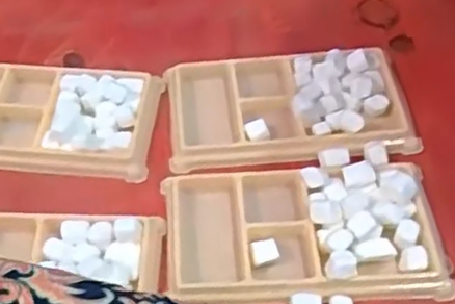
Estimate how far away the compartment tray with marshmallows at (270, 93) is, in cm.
38.7
